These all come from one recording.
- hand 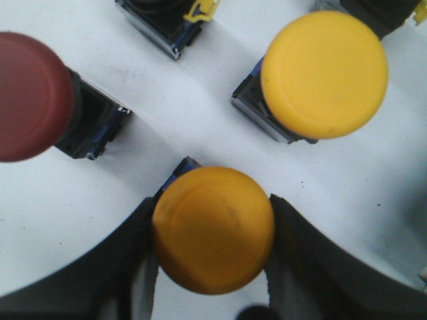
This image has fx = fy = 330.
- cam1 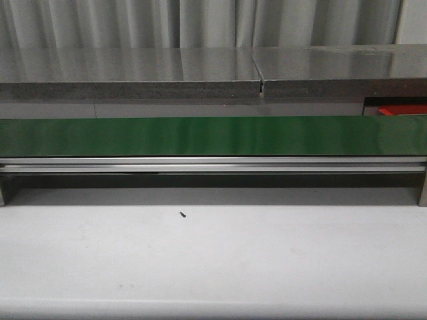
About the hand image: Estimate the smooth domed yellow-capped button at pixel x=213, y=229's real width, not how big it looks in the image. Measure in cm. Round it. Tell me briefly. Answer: About 4 centimeters across.
